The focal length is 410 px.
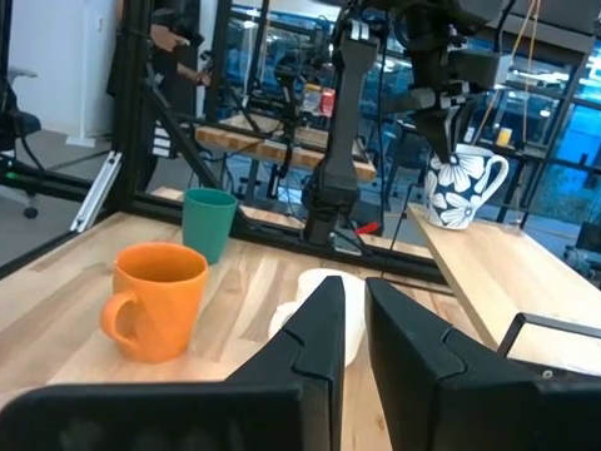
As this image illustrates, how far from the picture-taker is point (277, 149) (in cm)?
172.9

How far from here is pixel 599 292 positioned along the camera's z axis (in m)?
0.443

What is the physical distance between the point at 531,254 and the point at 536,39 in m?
4.944

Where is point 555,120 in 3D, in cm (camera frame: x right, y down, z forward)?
(298.7, -122.6, 455.3)

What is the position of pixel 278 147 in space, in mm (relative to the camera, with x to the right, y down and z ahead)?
(-91, -333, 1734)

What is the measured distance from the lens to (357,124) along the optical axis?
0.706m

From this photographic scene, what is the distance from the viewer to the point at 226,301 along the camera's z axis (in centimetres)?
54.8

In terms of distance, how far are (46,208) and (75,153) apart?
1.025 meters

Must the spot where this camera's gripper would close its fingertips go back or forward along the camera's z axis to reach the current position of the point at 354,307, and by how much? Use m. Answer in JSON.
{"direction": "forward", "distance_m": 0.344}

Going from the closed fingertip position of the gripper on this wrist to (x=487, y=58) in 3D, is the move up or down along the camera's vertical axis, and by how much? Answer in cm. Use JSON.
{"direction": "up", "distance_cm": 20.2}

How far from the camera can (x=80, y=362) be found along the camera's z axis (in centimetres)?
39.5

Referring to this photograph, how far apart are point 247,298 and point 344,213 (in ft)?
0.862

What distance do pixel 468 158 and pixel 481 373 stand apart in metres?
0.499

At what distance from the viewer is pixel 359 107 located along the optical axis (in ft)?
2.296

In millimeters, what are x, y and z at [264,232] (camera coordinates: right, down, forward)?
(-64, 12, 746)

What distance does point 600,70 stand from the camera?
4.325m

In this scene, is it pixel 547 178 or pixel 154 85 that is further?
pixel 547 178

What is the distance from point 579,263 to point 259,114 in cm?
350.5

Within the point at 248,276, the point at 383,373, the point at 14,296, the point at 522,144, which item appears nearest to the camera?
the point at 383,373

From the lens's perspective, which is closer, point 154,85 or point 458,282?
point 458,282

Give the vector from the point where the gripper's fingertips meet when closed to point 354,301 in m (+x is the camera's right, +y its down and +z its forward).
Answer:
(0.045, 0.068, 0.351)

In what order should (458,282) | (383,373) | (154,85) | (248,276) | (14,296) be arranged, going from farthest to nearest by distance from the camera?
1. (154,85)
2. (248,276)
3. (14,296)
4. (458,282)
5. (383,373)

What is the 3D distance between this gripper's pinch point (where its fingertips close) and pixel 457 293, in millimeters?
309

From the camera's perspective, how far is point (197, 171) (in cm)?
71.2

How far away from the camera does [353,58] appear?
67.8 centimetres

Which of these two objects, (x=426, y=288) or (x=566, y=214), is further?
(x=566, y=214)

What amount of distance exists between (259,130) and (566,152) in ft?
14.322
